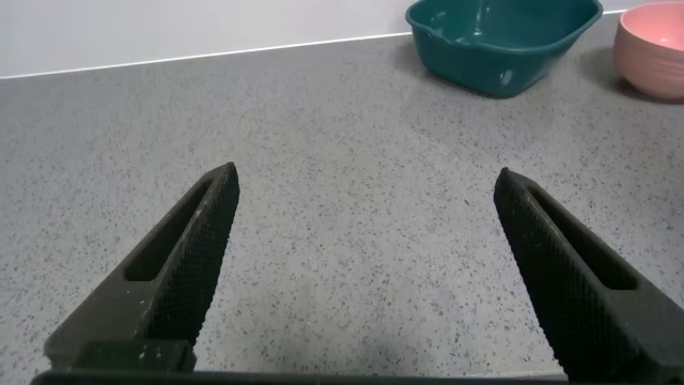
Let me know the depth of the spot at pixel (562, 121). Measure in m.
0.402 m
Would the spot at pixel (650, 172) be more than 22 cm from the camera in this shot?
yes
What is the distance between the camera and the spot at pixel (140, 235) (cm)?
34.2 cm
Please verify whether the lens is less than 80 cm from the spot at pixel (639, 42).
yes
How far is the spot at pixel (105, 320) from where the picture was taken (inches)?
2.6 in
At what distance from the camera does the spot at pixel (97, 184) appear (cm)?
40.5 cm
